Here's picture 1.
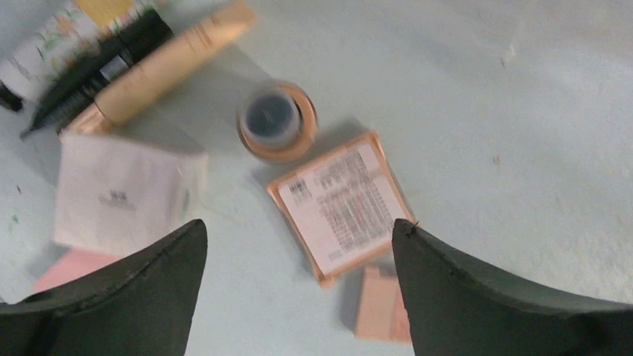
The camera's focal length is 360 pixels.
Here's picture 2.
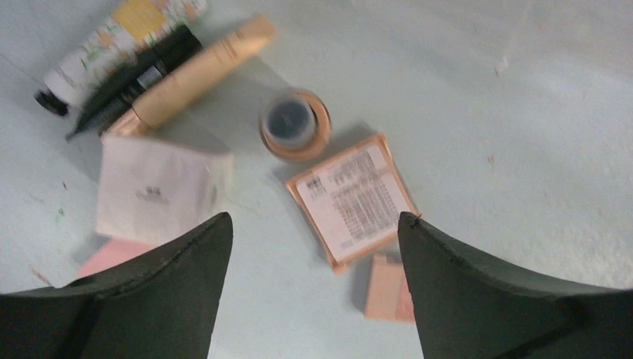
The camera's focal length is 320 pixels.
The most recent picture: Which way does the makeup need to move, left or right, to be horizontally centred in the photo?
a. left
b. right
b
